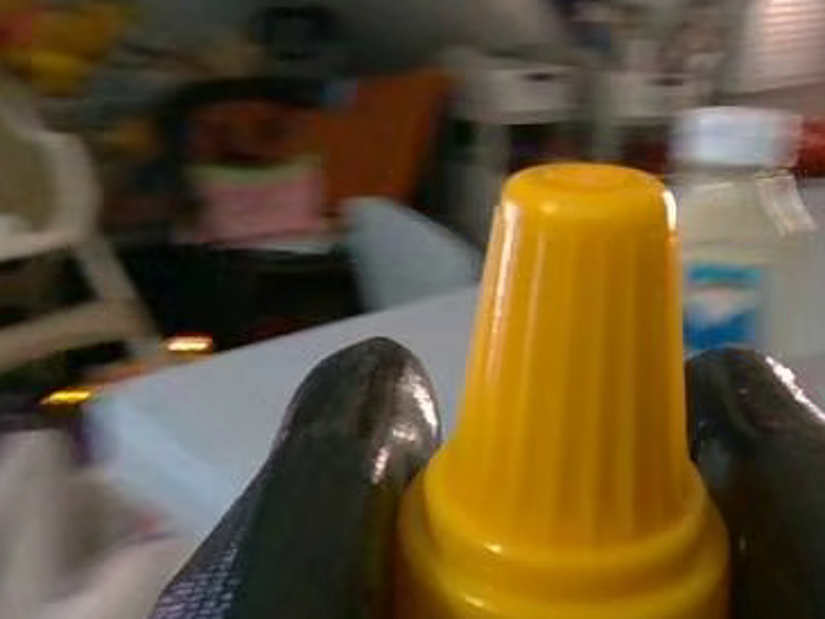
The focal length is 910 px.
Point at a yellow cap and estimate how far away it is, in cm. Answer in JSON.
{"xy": [563, 543], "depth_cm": 6.5}
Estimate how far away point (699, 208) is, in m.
0.342
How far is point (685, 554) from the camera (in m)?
0.068
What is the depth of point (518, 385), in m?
0.066
